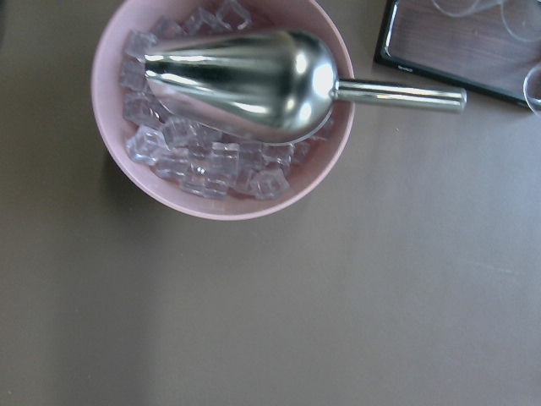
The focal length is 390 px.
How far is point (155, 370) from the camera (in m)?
0.381
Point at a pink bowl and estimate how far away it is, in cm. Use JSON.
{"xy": [136, 14], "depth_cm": 29.1}
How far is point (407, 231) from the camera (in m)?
0.421
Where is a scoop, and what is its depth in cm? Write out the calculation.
Location: (267, 86)
Opposite edges: (300, 30), (310, 135)
Size in pixels = sqrt((310 - 300)**2 + (135 - 30)**2) = 105 px
Physical size ~ 8.0 cm
Distance = focal length * physical size / size in pixels = 390 * 8.0 / 105 = 29.7 cm
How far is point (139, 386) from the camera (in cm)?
37.8
